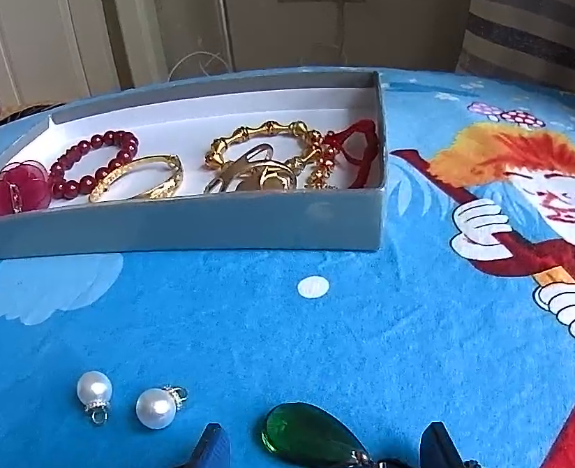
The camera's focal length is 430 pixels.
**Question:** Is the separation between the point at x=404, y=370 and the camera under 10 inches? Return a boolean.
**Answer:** true

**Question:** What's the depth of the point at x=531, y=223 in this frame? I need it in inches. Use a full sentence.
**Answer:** From the viewpoint of this photo, the point at x=531, y=223 is 7.7 inches away.

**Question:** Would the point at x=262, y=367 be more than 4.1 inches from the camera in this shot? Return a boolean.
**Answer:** true

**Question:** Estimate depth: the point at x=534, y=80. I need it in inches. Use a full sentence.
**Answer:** The point at x=534, y=80 lies at roughly 19.4 inches from the camera.

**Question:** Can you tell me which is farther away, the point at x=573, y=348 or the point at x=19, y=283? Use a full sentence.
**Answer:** Of the point at x=573, y=348 and the point at x=19, y=283, the more distant from the viewpoint is the point at x=19, y=283.

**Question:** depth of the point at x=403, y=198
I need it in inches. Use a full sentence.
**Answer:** Relative to the camera, the point at x=403, y=198 sits at a depth of 8.7 inches.

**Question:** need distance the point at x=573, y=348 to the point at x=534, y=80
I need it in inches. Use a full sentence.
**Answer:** The point at x=534, y=80 lies at a distance from the point at x=573, y=348 of about 19.4 inches.

